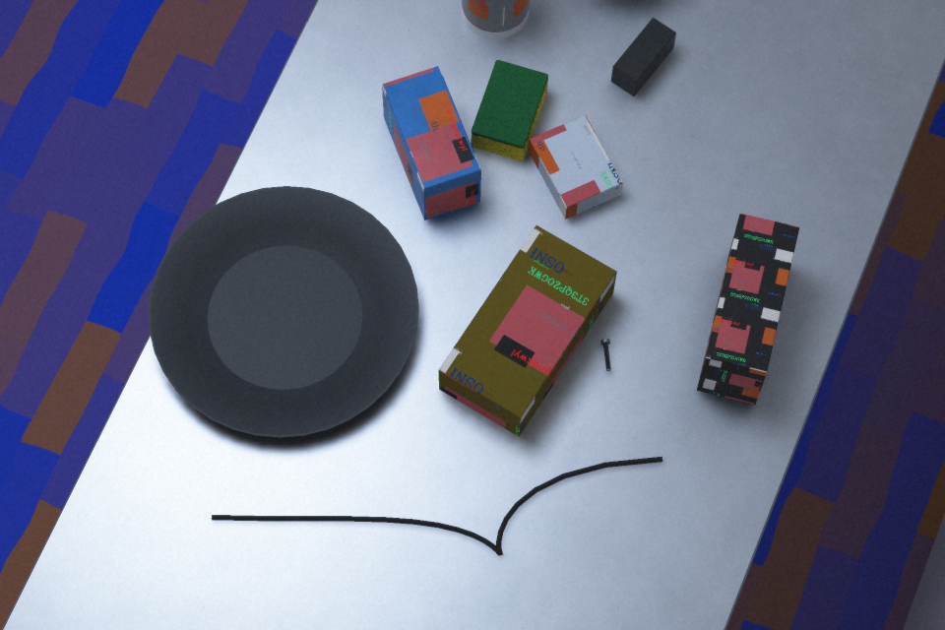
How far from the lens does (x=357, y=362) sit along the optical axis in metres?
2.338

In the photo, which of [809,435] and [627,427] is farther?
[809,435]

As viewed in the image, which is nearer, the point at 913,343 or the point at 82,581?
the point at 82,581

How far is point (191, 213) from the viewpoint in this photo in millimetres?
3150

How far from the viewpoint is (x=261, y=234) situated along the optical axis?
2.387m

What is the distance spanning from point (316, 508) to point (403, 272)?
9.83 inches

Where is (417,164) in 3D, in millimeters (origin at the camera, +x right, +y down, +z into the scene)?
(-53, -146, 2341)

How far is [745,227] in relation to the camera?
230.3cm

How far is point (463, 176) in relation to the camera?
2.339 m

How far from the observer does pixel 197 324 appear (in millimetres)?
2352

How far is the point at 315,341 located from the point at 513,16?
39.4 cm

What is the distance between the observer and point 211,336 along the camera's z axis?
7.713ft

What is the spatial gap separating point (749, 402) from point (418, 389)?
1.054 feet

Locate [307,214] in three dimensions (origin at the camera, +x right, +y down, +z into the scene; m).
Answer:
(-0.164, -0.100, 2.388)

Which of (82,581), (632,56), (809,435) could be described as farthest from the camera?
(809,435)

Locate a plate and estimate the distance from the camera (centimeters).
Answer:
[283,311], 236.1 centimeters

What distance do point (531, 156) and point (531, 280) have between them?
0.552 ft

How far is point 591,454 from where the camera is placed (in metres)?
2.314
